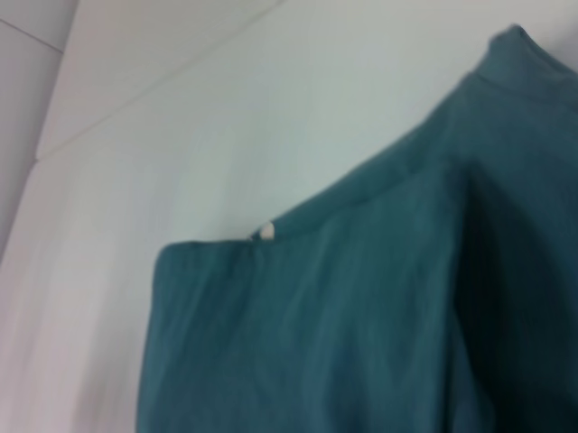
Check: the spot at pixel (110, 122) nearer than 30 centimeters to camera? Write 1 for yes and 0 for no. Answer: 0
Who is nearer to the camera, the spot at pixel (493, 124) or the spot at pixel (31, 252)? Answer: the spot at pixel (493, 124)
Compare the depth of the spot at pixel (23, 357) and the spot at pixel (70, 135); which is closer to the camera? Answer: the spot at pixel (23, 357)
